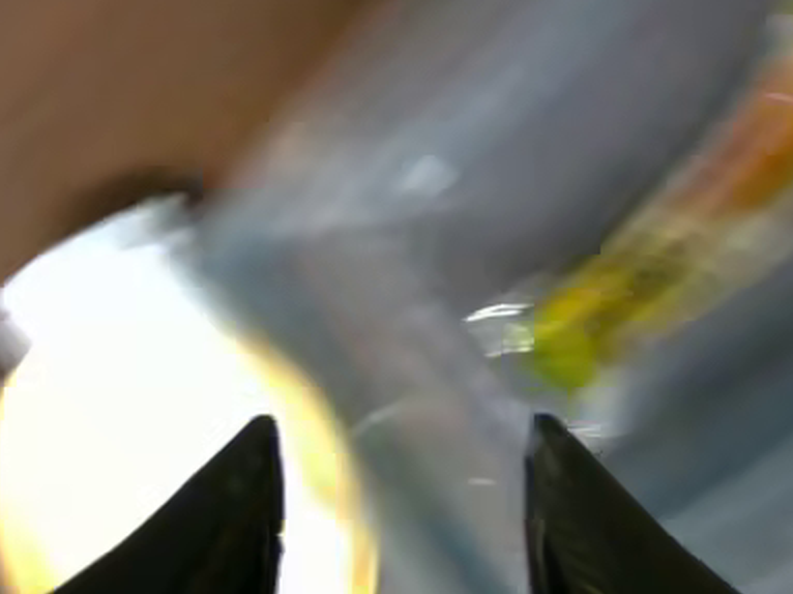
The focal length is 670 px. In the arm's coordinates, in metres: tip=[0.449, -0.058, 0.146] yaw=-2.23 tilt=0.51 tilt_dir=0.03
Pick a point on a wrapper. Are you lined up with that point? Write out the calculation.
Wrapper: at (713, 212)
Where the gripper would land: (539, 311)
Error right in the picture ≈ 0.054 m
Error up in the picture ≈ 0.034 m
Picture right, in the arm's axes = (cos(yaw), sin(yaw)) = (cos(-2.23), sin(-2.23)) = (-0.612, -0.790)
Picture up, in the arm's axes = (-sin(yaw), cos(yaw)) = (0.790, -0.612)
Move = error right × picture right + error up × picture up = 0.054 × (-0.612, -0.790) + 0.034 × (0.790, -0.612) = (-0.006, -0.063) m
Goal = tip + move = (0.449, -0.058) + (-0.006, -0.063) = (0.443, -0.121) m
Length of the move = √((-0.006)² + (-0.063)²) = 0.063 m
Lined up (within 0.02 m)? 0.063 ≥ 0.02, so no
